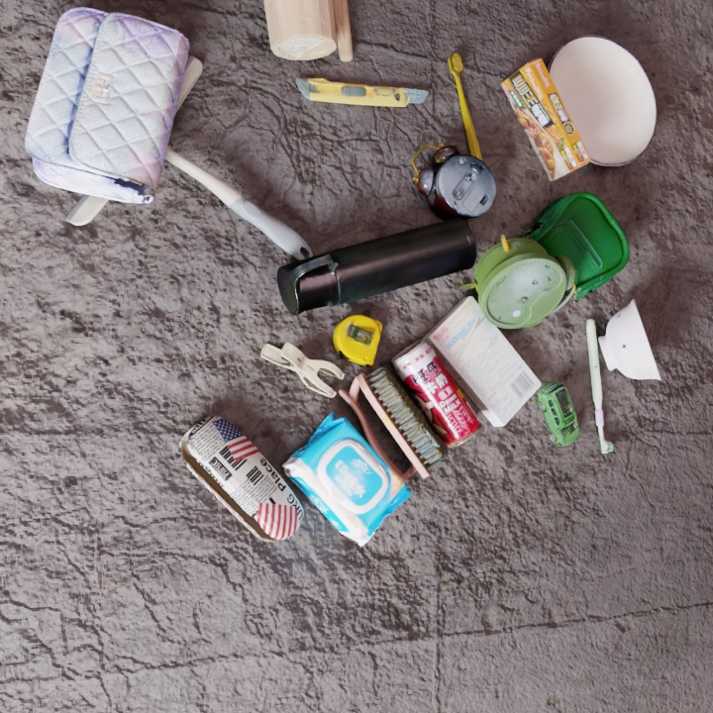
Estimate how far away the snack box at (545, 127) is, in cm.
124.3
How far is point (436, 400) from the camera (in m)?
1.107
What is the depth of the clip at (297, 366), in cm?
106.6
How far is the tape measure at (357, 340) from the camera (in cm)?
110.7
